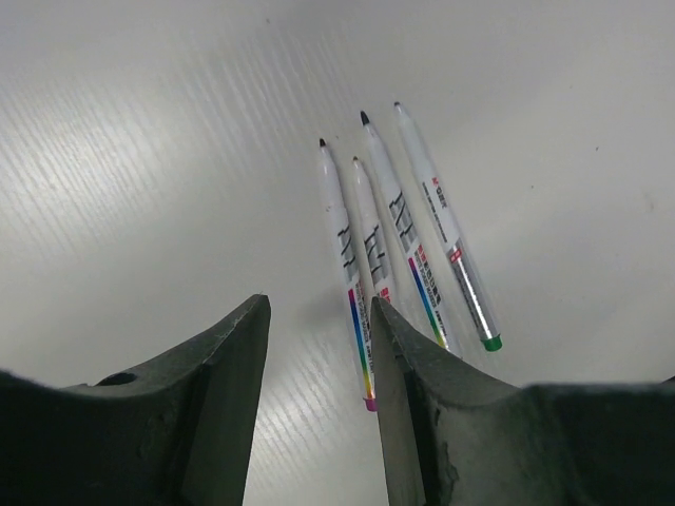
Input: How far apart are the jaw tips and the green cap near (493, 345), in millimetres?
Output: 100 millimetres
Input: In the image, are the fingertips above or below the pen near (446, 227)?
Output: Below
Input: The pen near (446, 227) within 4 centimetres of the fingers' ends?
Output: No
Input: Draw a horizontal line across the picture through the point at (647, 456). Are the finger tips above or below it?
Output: Above
